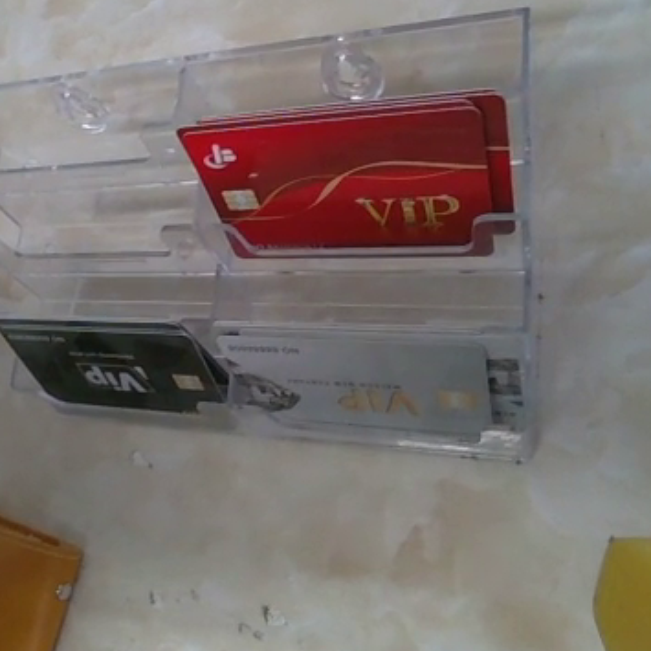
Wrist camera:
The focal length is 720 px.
[request] Would the gripper still be short of the red card seen at 349,184 after advancing 0.08m in the direction it points?
[reply] Yes
[request] What is the two-direction offset between the gripper axis and the red card seen at 349,184, in m? Use a full sentence.
[reply] You point straight at the red card seen at 349,184 after moving 0.032m right and 0.012m up.
[request] Before grasping the black card seen at 101,371, should you move the gripper right?
[reply] No
[request] Ignoring left-right and up-down, how far ahead of the fingers along the tool axis is the black card seen at 101,371, in m? Use a full sentence.
[reply] The forward offset of the black card seen at 101,371 from the gripper's fingertips along the gripper's pointing direction is 0.172m.
[request] side-to-side offset of the pale silver credit card seen at 367,400 from fingertips
Measure in m. Use a full sentence.
[reply] With respect to the gripper tips, the lateral displacement of the pale silver credit card seen at 367,400 is 0.043m right.
[request] How far should I advance the hand so its fingertips are level with the pale silver credit card seen at 367,400, in m? Use a full sentence.
[reply] The forward offset of the pale silver credit card seen at 367,400 from the gripper's fingertips along the gripper's pointing direction is 0.134m.
